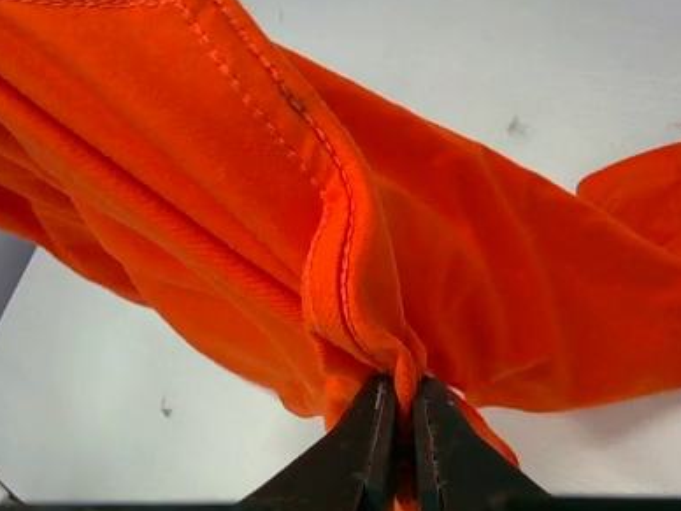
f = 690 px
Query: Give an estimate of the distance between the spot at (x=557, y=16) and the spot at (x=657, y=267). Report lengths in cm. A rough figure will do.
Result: As the crow flies, the spot at (x=557, y=16) to the spot at (x=657, y=267) is 27 centimetres.
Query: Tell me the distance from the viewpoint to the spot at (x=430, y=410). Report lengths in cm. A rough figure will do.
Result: From where the picture was taken, the spot at (x=430, y=410) is about 11 centimetres away.
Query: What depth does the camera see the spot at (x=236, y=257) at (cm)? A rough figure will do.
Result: The spot at (x=236, y=257) appears at a camera distance of 15 centimetres.
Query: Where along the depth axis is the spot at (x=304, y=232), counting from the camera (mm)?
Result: From where the picture was taken, the spot at (x=304, y=232) is about 142 millimetres away.
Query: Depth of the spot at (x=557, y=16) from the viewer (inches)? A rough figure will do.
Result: The z-distance from the camera to the spot at (x=557, y=16) is 20 inches.
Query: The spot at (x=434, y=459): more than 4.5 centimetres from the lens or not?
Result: Yes.
